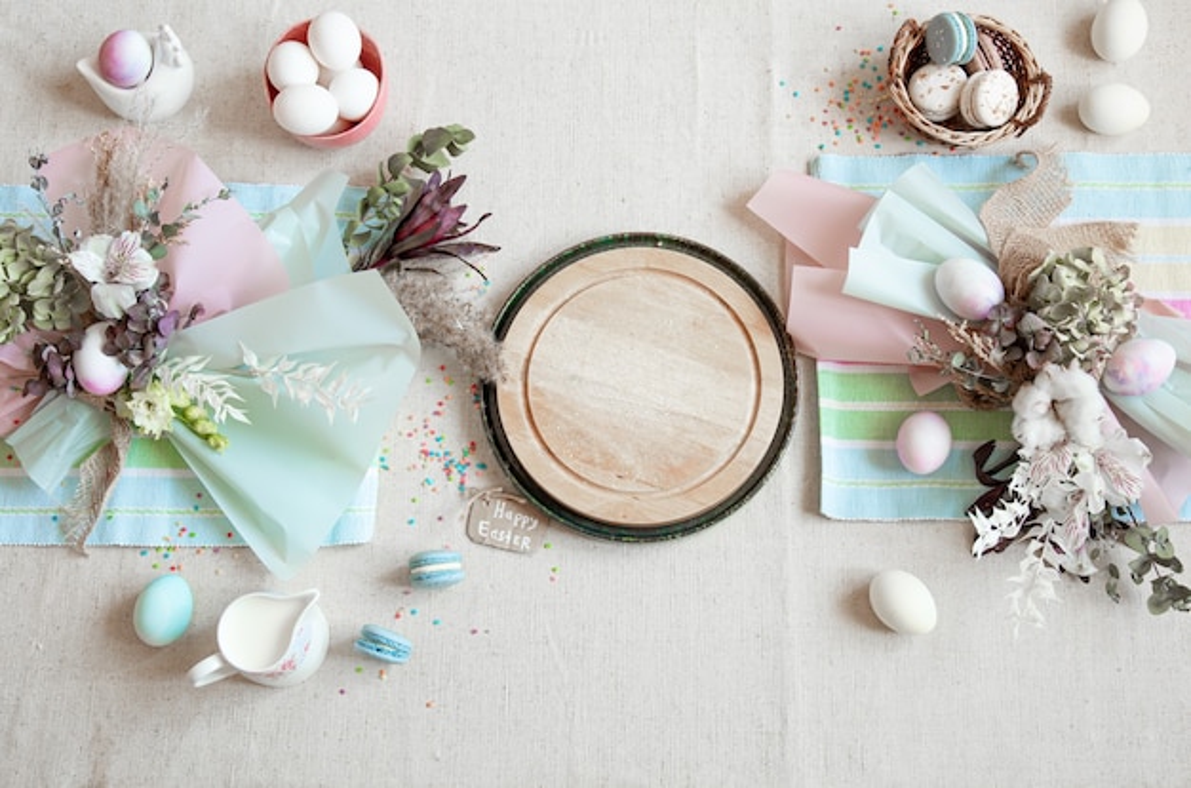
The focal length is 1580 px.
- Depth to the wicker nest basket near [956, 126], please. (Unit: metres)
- 1.36m.
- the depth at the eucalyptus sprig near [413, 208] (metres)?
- 1.31m.
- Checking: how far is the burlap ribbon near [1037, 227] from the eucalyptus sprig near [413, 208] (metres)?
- 0.51m.
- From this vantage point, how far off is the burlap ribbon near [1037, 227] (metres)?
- 1.30m.
